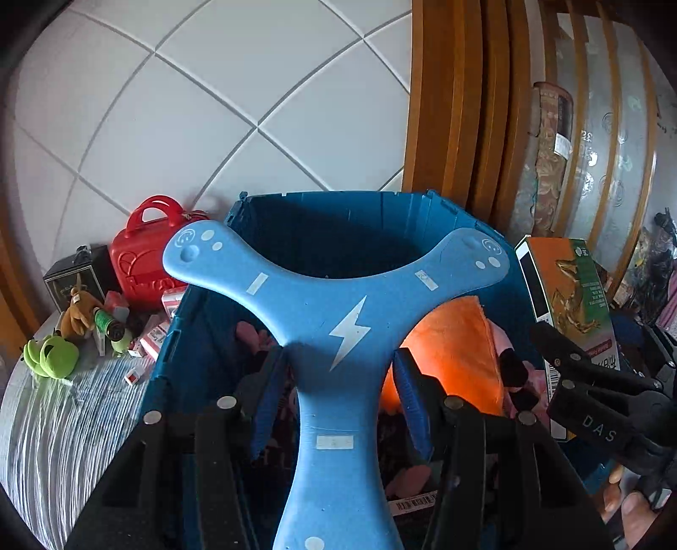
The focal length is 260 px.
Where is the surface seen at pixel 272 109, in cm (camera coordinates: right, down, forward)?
(-16.8, -46.0, 54.7)

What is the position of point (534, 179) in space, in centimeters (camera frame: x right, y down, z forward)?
(78.9, -42.9, 75.6)

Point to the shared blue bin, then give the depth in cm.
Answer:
(338, 202), 48.7 cm

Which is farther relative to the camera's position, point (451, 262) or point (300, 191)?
point (300, 191)

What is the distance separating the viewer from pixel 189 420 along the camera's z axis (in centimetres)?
6.8

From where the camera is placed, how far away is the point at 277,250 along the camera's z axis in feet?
1.680

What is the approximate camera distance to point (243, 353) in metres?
0.280

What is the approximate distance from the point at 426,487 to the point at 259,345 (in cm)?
23.7

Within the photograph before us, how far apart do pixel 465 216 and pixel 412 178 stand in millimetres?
343

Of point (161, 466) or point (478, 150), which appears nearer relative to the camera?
point (161, 466)

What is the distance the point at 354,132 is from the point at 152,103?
576 mm

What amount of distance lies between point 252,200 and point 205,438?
45.9cm

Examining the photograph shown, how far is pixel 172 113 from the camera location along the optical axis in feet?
1.501

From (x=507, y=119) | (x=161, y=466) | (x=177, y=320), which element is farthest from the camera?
(x=507, y=119)

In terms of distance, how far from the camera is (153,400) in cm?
10.6

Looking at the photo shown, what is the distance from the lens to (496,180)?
702mm

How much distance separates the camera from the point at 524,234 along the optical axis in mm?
832

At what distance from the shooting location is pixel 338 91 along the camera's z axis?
1.846 feet
